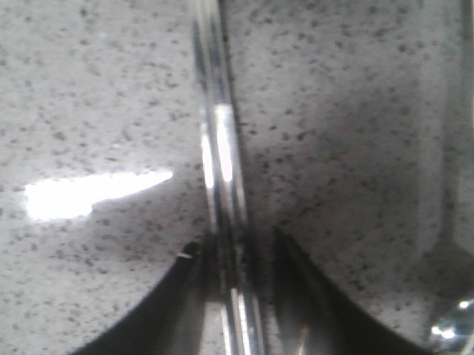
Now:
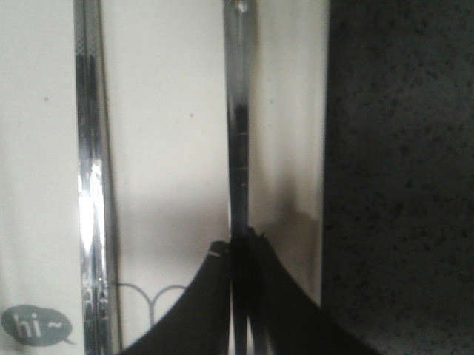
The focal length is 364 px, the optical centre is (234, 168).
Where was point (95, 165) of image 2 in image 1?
out of view
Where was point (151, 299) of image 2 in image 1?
out of view
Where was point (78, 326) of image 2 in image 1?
out of view
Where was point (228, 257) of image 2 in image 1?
on the gripper
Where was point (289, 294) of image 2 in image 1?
on the gripper
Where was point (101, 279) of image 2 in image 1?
out of view
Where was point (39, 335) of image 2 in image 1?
out of view
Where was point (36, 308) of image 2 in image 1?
out of view
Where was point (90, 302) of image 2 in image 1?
out of view
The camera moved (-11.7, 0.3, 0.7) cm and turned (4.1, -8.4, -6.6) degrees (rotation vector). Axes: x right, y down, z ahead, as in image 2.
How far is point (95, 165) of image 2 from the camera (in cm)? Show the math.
Match in image 1: out of view, so can't triangulate
Depth by eye ≈ 13.7 cm
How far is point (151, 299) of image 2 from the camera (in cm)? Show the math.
Match in image 1: out of view, so can't triangulate
Depth by eye ≈ 14.0 cm
